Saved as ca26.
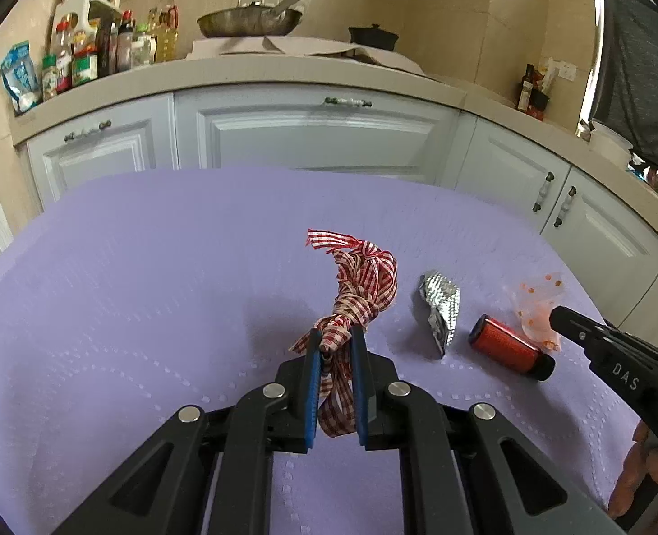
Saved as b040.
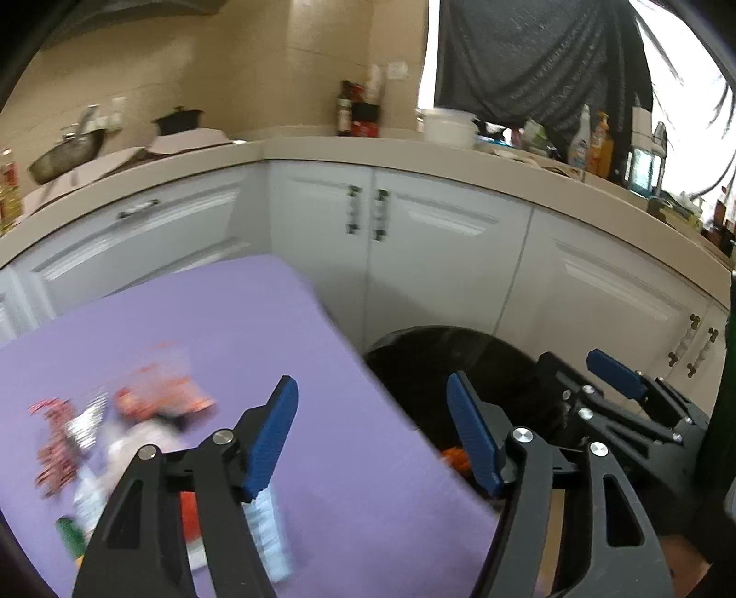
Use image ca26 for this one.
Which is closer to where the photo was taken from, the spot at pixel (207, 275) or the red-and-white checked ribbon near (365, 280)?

The closer one is the red-and-white checked ribbon near (365, 280).

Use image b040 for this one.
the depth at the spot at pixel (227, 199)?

Its depth is about 27.1 inches.

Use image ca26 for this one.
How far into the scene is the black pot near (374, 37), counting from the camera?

It's roughly 26.6 inches from the lens.

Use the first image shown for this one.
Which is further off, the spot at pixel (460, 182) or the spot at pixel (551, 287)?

the spot at pixel (460, 182)

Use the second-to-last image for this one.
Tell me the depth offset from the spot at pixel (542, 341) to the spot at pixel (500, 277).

It's 2.6 inches farther away.

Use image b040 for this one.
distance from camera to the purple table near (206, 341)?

Roughly 9.6 inches.

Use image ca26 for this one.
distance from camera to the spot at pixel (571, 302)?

Somewhere near 8.6 inches.

